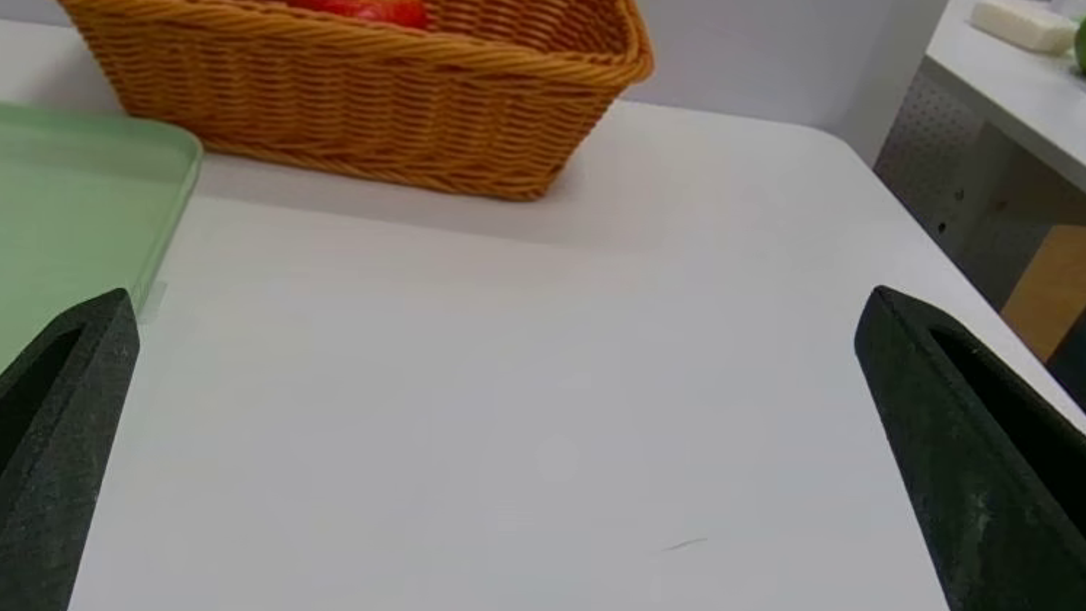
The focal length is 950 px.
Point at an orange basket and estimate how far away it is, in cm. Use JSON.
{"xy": [453, 108], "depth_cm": 44.7}
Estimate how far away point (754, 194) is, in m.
0.539
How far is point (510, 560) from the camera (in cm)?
29.2
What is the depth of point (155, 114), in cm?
47.9
